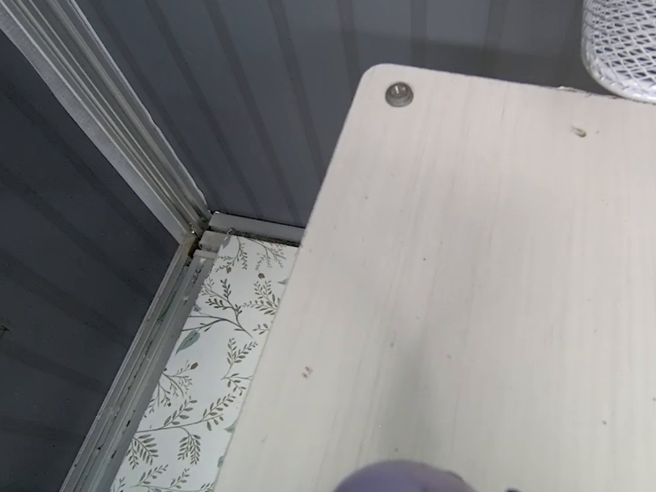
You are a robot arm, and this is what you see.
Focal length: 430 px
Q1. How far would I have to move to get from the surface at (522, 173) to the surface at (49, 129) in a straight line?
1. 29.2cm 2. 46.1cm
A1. 2.

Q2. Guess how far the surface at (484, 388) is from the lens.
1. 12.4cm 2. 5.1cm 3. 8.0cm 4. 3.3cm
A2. 1.

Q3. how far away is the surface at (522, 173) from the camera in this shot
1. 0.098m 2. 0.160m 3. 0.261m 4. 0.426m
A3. 2.

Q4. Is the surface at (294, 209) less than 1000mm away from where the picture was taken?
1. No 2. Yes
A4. 2.

